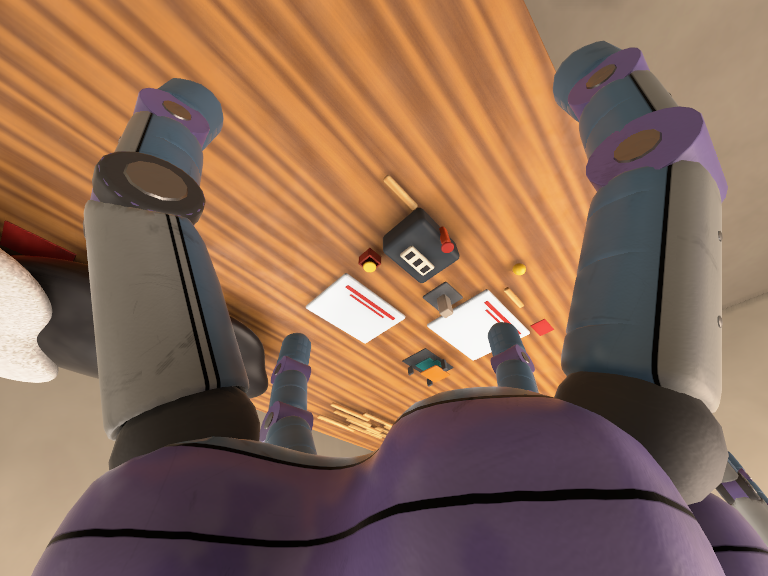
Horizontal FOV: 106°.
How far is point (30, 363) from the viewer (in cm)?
59.8

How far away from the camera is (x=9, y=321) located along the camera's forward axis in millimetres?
532

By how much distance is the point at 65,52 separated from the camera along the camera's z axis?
38.2cm

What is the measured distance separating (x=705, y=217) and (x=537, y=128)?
493mm

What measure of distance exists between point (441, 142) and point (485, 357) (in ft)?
2.057

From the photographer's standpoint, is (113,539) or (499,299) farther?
(499,299)

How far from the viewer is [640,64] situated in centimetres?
8.3

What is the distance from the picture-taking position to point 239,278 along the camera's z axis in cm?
64.4

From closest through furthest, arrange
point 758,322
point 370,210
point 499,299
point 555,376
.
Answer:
point 370,210, point 499,299, point 555,376, point 758,322

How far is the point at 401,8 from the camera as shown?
35.8cm

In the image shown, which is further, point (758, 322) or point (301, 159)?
point (758, 322)

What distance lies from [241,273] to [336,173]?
316 mm

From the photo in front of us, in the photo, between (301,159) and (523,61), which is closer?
(523,61)

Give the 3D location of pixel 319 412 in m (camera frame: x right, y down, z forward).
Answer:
(-0.241, 0.464, 1.083)

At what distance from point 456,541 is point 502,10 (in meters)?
0.517

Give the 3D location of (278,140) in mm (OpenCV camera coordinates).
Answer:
(-166, -232, 456)

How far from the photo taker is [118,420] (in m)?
0.048

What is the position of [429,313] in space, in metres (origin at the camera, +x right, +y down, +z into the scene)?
(0.114, 0.064, 0.728)

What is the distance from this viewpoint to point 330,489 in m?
0.046

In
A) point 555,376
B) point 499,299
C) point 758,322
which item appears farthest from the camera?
point 758,322

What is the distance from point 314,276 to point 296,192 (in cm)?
19.3

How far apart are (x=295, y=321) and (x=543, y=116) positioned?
65.5 cm

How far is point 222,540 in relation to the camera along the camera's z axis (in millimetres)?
36
